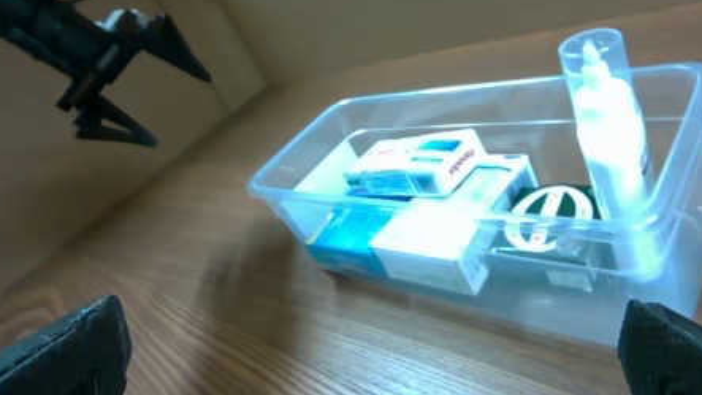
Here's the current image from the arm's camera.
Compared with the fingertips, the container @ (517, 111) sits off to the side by 8.9 cm to the right.
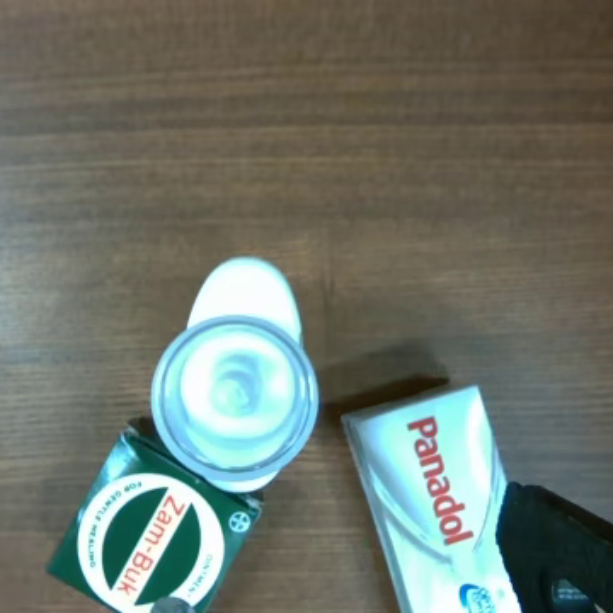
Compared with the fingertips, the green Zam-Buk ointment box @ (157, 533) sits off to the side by 3.5 cm to the left.
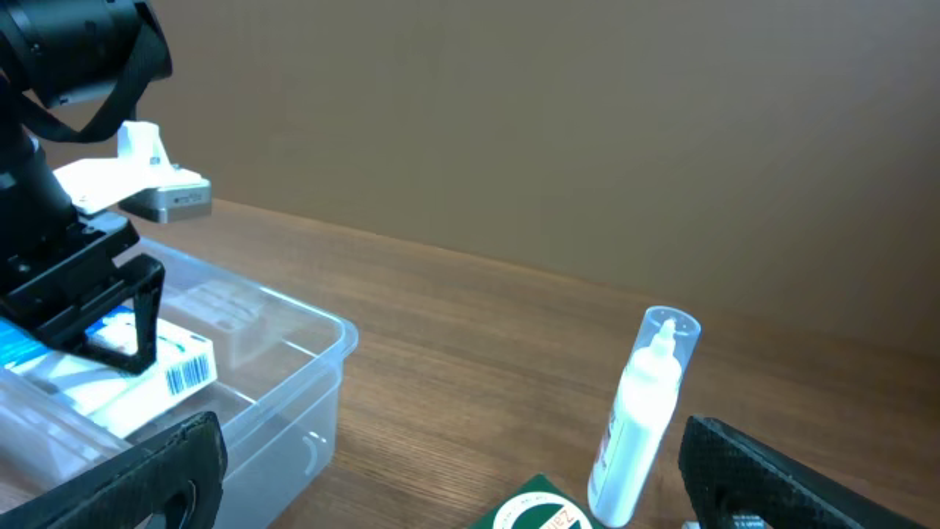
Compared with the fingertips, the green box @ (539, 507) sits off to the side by 4.2 cm to the right.
